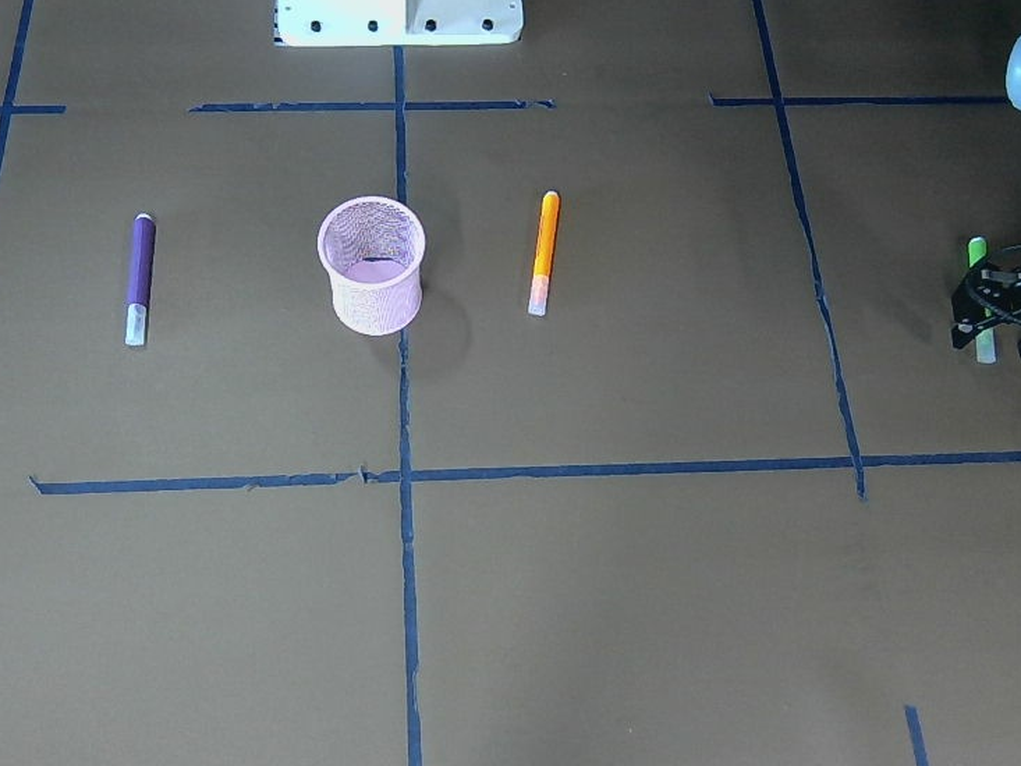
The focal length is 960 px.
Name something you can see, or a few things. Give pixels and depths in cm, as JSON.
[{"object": "orange highlighter pen", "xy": [549, 209], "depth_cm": 94.5}, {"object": "pink mesh pen holder", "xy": [371, 247], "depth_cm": 91.1}]
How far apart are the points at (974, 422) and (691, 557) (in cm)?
30.3
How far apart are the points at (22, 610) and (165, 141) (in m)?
0.465
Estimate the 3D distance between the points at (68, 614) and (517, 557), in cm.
36.8
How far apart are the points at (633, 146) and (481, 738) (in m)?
0.591
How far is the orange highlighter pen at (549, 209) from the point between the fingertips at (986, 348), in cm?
42.9
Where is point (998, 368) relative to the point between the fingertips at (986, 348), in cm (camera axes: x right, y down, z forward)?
1.5, 1.8, 0.8
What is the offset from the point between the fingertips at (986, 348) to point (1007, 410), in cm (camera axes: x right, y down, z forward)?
1.5, 5.7, -0.8
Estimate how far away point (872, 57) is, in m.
1.057
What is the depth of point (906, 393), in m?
0.889
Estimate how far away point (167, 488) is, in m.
0.822
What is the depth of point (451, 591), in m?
0.796
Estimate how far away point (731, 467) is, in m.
0.851
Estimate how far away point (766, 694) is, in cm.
77.5
